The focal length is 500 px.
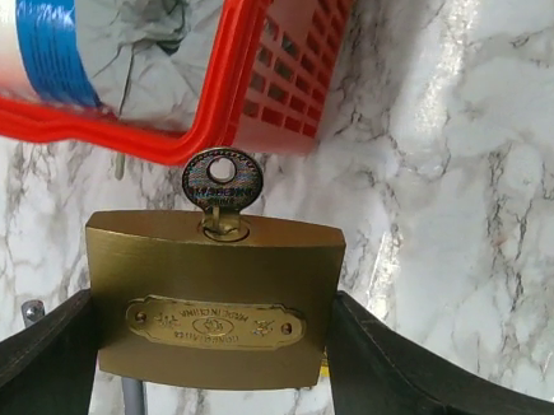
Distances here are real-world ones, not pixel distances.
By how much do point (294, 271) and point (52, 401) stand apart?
0.06 meters

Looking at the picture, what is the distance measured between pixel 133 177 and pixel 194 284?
437 mm

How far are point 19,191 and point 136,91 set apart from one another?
1.349ft

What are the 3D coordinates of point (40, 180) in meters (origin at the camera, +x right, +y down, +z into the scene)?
(-0.288, -0.034, 0.586)

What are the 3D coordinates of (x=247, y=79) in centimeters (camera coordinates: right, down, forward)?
(-1.5, -6.1, 24.5)

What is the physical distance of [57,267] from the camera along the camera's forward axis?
0.57m

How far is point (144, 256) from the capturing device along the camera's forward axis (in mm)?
122

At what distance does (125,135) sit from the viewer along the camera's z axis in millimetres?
245

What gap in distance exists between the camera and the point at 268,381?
142mm

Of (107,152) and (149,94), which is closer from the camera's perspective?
(149,94)

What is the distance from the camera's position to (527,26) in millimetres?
408

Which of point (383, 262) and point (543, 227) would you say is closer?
point (543, 227)

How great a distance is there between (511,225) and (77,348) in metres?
0.37

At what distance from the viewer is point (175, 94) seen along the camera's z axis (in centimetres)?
26.7

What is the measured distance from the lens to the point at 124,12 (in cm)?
26.3

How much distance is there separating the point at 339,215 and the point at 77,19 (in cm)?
27.0

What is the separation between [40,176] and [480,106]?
1.582 ft

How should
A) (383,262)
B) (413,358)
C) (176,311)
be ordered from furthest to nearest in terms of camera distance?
(383,262)
(176,311)
(413,358)

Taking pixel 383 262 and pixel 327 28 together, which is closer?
pixel 327 28

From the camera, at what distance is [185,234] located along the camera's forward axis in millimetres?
123

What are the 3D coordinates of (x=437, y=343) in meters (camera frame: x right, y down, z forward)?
(0.132, 0.113, 0.417)

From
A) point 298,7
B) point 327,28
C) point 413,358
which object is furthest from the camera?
point 327,28

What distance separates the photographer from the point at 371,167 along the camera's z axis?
0.45 metres
